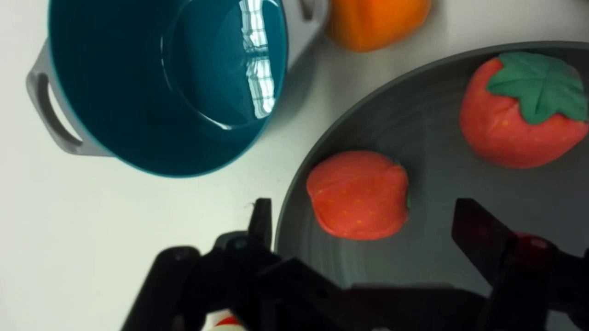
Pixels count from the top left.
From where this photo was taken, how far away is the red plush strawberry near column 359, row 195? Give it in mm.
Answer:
166 mm.
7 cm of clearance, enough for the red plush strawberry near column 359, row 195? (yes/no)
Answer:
Yes.
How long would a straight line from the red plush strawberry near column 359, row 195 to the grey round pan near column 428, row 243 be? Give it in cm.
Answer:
8.0 cm.
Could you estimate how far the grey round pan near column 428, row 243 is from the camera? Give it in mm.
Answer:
214 mm.
